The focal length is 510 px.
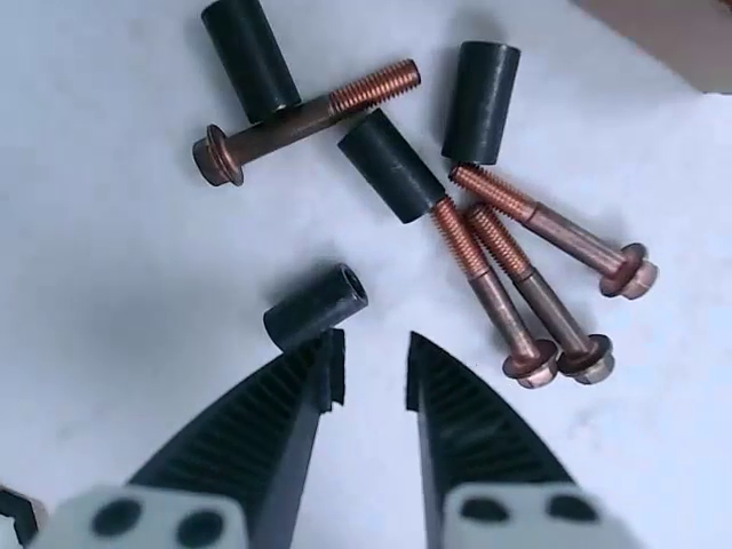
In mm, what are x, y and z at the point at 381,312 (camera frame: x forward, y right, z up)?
(189, 2, -14)

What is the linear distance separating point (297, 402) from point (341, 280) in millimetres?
68

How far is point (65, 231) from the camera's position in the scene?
183 millimetres

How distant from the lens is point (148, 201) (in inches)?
7.05

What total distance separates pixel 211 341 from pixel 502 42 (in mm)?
145

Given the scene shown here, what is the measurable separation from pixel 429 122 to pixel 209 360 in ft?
0.392

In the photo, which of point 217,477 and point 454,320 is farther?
point 454,320

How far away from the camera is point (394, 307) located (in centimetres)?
18.8

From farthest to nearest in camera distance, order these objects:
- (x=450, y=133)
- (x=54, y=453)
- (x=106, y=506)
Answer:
(x=54, y=453)
(x=450, y=133)
(x=106, y=506)

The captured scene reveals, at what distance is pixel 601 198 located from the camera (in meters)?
0.173

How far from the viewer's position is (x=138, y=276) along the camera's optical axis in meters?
0.188

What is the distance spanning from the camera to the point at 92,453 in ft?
0.698

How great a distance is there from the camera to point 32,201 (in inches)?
7.09

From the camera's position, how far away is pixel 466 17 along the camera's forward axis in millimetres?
158

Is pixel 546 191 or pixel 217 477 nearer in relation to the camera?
pixel 217 477

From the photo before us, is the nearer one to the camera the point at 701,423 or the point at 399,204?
the point at 399,204

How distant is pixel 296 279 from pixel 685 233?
0.444 feet

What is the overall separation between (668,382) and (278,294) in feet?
0.489

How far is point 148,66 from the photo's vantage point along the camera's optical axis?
165 mm

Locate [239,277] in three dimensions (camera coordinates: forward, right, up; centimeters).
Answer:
(18.7, -5.0, -0.1)

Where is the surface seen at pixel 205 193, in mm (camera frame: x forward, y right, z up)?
(178, -59, 28)

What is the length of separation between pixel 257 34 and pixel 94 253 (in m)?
0.098

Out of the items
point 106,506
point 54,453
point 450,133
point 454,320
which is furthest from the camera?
point 54,453
